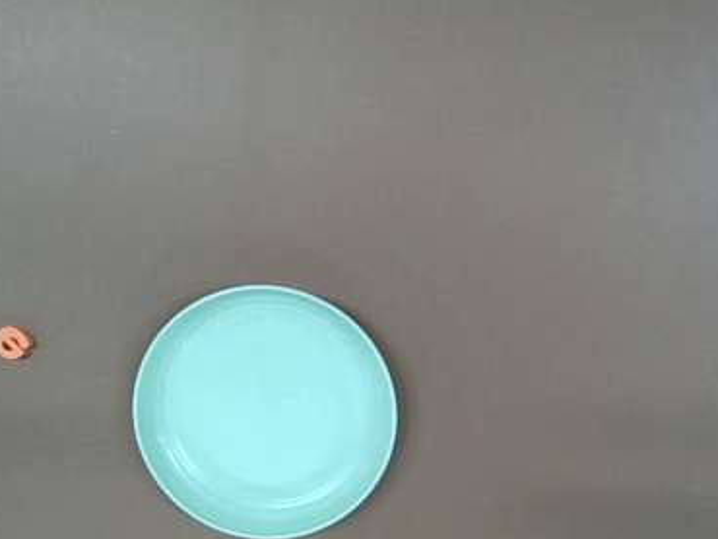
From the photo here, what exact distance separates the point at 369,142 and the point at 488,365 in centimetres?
19.0

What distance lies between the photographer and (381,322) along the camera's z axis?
0.574 m

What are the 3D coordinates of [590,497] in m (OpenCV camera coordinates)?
(0.184, 0.181, 0.575)

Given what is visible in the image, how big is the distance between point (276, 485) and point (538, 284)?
25.7 centimetres

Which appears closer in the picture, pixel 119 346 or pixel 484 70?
pixel 484 70

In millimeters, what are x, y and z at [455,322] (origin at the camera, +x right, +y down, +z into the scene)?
(74, 41, 570)

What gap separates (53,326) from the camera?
1.941ft

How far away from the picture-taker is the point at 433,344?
1.879 ft

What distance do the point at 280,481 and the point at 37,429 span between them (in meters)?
0.199

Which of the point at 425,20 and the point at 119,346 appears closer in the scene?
the point at 425,20

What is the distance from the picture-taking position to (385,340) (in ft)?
1.887

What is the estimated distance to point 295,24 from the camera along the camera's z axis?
55.9 centimetres

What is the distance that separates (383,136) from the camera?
0.562 m

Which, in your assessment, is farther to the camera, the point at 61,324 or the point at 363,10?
the point at 61,324

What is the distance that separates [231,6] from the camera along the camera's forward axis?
0.561 metres

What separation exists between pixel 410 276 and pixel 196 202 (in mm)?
169

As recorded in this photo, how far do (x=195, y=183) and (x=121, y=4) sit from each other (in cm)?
13.7

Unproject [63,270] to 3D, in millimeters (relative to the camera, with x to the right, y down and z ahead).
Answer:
(-226, 2, 587)

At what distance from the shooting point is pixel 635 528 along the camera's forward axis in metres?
0.574

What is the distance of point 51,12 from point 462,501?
48.0cm

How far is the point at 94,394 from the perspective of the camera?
0.595 meters
